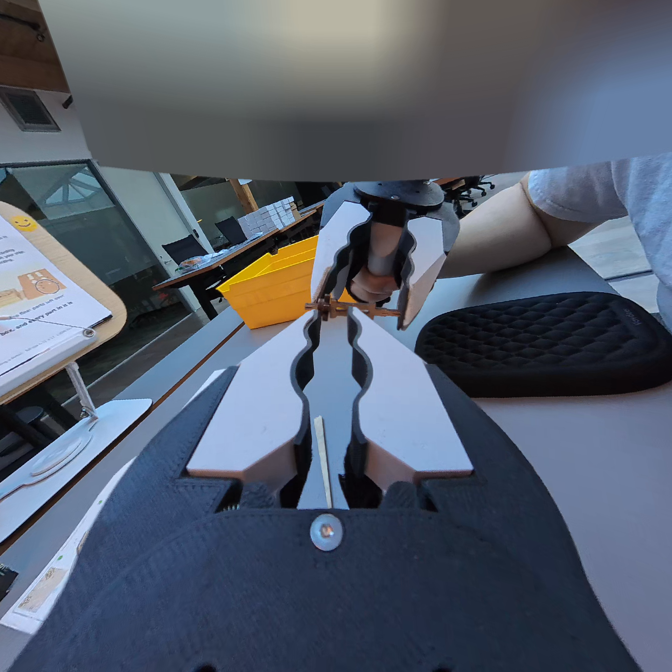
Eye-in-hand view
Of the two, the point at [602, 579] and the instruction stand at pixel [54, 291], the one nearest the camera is the point at [602, 579].
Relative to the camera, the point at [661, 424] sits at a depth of 16.8 cm.
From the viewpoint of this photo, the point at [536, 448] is 18.3 cm away.
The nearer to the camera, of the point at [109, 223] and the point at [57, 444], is the point at [57, 444].
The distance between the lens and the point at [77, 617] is 4.4 cm.
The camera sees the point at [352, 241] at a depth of 20.0 cm.
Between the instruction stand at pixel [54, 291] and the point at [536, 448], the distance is 55.8 cm.
